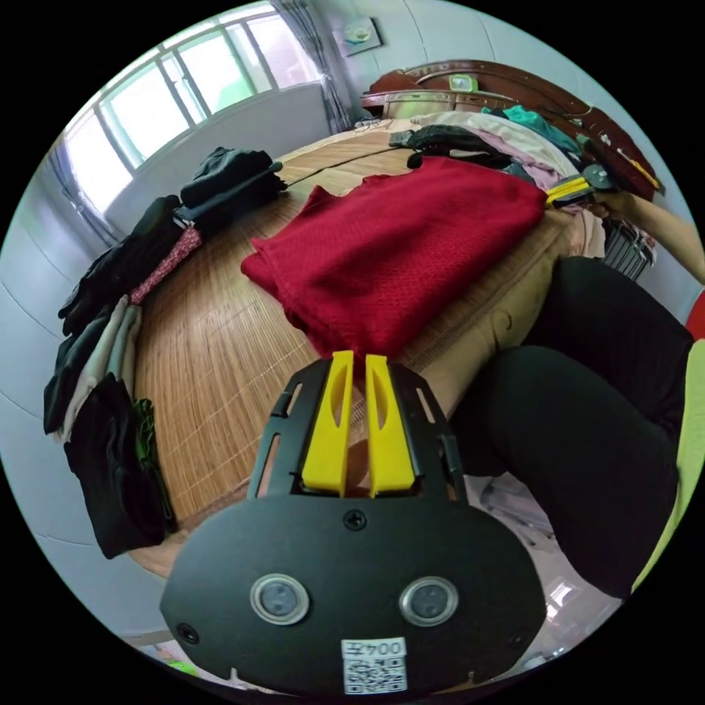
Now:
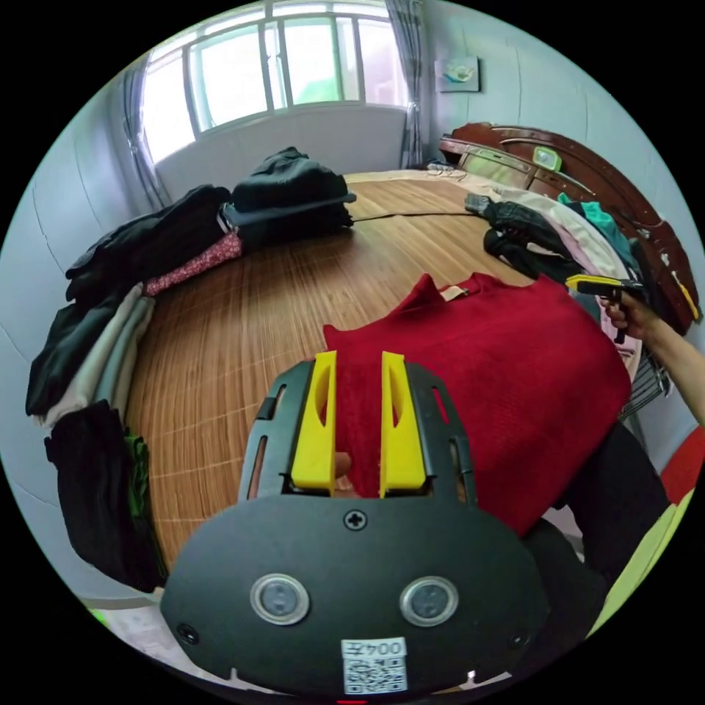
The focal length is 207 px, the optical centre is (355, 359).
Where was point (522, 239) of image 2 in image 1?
[443, 149]
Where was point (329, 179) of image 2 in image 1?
[254, 157]
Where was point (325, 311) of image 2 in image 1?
hidden
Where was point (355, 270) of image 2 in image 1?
[293, 214]
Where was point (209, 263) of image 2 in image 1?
[178, 258]
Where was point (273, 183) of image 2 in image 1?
[210, 176]
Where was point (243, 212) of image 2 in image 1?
[193, 207]
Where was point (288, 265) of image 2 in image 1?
[241, 233]
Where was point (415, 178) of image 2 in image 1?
[344, 138]
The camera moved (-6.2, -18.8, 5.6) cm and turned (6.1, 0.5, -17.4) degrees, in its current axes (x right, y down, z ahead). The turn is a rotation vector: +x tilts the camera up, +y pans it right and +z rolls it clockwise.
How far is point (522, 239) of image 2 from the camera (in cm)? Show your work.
In image 1: (443, 149)
Lens distortion: too large to triangulate
Estimated depth ≈ 58.0 cm
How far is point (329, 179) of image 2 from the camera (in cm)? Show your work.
In image 1: (254, 157)
Lens distortion: too large to triangulate
Estimated depth ≈ 47.4 cm
